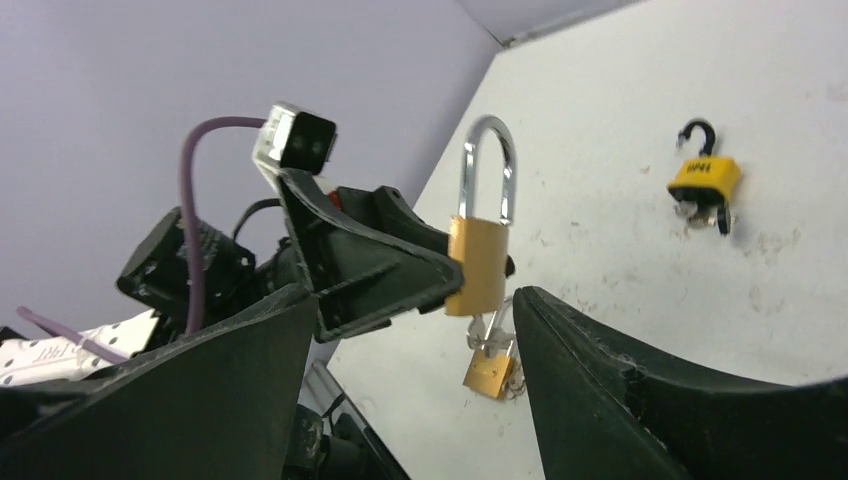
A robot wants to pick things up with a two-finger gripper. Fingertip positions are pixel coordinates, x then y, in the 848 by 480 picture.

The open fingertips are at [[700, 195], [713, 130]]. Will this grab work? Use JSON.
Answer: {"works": false, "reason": "finger_hits_object"}

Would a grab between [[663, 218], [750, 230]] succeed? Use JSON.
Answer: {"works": true}

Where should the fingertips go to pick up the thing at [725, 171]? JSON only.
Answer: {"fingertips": [[700, 233], [714, 150]]}

